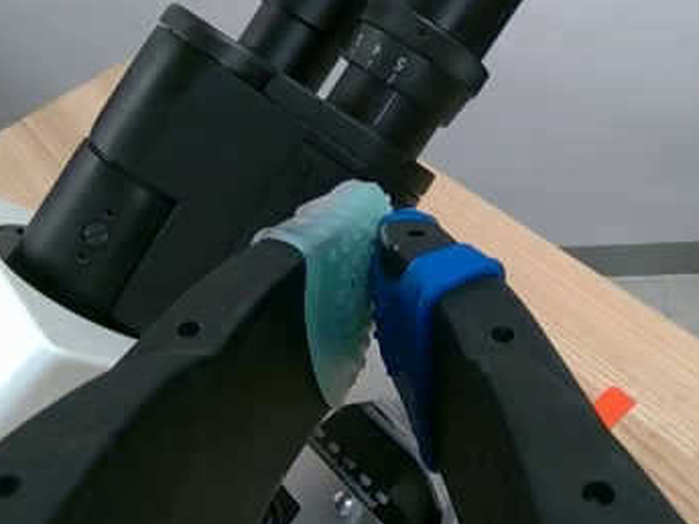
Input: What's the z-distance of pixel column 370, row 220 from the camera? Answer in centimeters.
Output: 12.3
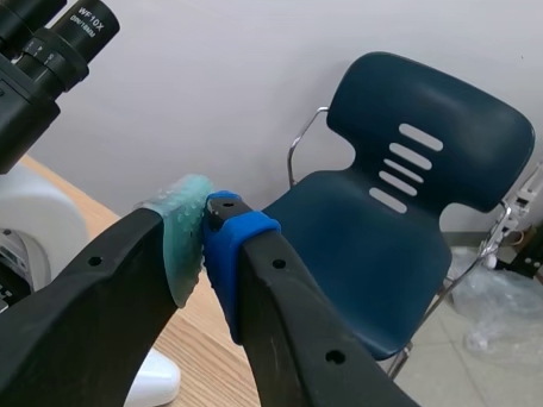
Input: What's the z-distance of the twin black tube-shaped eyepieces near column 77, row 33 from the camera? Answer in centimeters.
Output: 25.1
